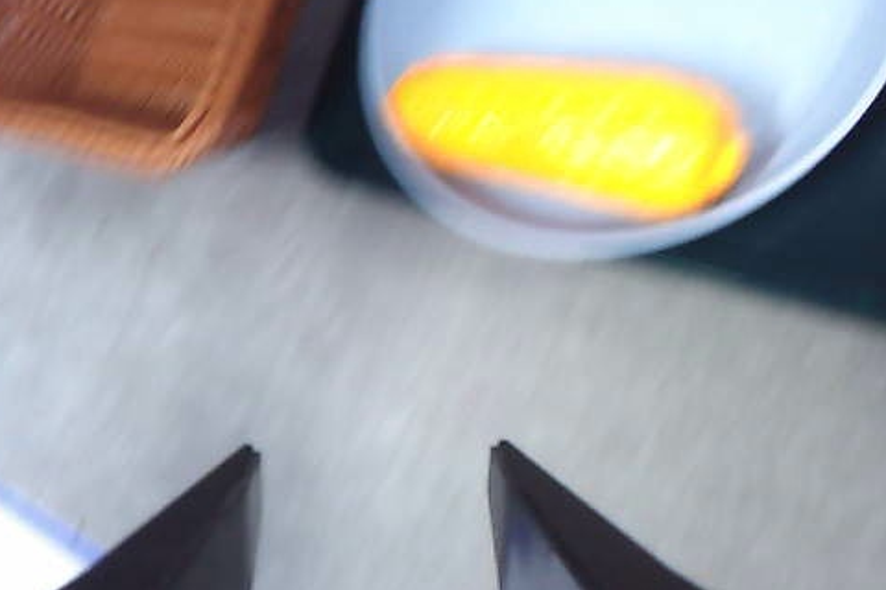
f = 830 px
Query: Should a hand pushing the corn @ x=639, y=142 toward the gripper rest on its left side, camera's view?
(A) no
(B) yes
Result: A
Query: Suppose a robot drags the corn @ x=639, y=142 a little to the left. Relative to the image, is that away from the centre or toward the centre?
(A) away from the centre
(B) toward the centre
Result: B
